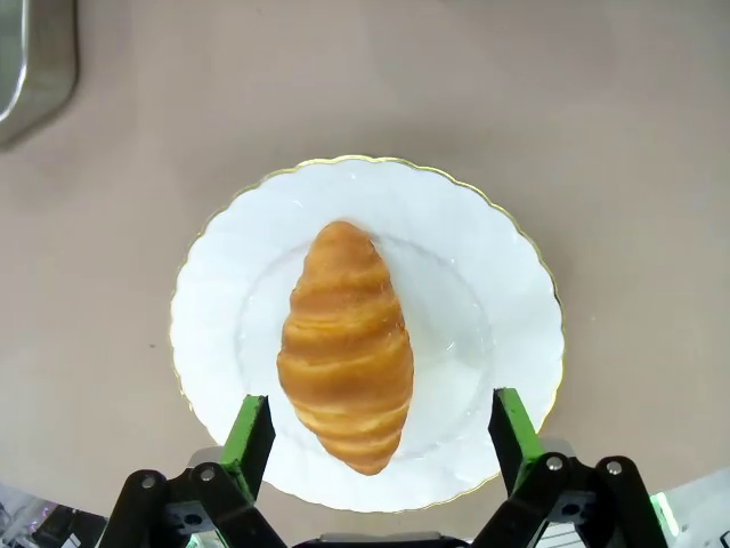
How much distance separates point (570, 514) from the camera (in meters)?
0.087

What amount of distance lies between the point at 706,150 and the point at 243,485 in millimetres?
276

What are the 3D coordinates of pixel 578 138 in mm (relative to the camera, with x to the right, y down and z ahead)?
(108, -73, 182)

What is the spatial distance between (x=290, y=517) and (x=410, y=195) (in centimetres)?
25.6

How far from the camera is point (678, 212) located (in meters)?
0.185

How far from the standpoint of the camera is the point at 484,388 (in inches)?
8.71

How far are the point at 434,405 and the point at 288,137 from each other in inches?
6.63

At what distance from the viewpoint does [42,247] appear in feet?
0.762

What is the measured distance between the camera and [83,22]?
0.182 metres

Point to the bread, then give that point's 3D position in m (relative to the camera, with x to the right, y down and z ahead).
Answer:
(345, 343), at (-0.009, 0.027, 0.184)

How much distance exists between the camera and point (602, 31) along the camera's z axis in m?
0.162

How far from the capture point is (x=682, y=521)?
12.93 inches

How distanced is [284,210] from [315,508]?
21.9 centimetres

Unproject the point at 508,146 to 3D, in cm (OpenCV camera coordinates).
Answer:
(7.0, -6.7, 18.8)

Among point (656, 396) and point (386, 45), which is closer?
point (386, 45)

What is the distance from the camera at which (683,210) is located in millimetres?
185

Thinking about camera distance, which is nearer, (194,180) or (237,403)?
(194,180)

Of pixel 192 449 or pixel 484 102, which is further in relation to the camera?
pixel 192 449
